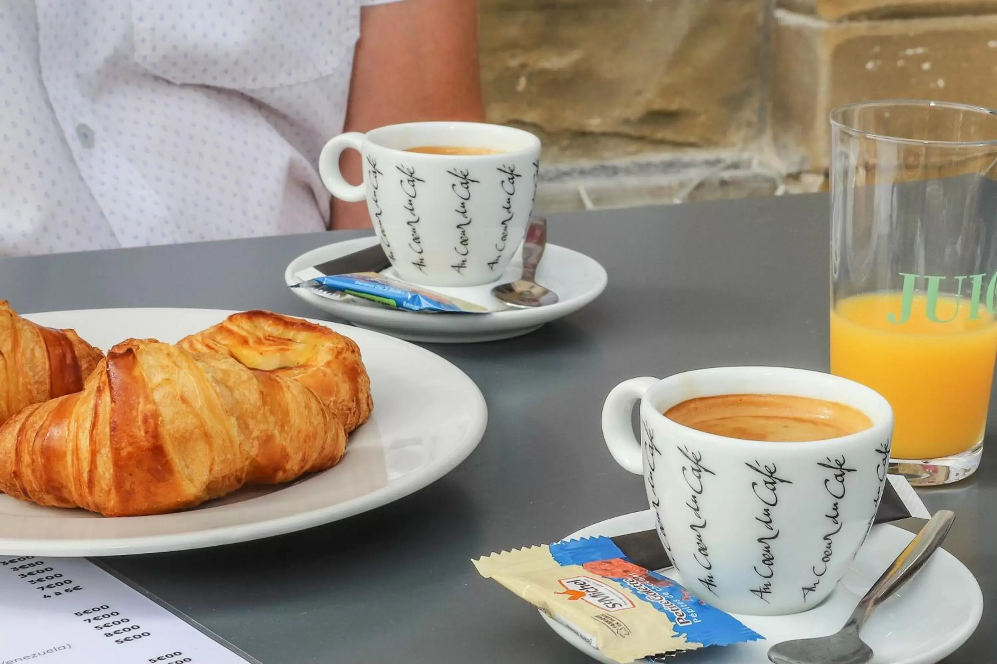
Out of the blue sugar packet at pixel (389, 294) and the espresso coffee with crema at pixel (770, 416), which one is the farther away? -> blue sugar packet
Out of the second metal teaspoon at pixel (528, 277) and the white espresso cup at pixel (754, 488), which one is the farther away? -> second metal teaspoon
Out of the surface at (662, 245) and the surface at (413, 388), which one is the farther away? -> surface at (662, 245)
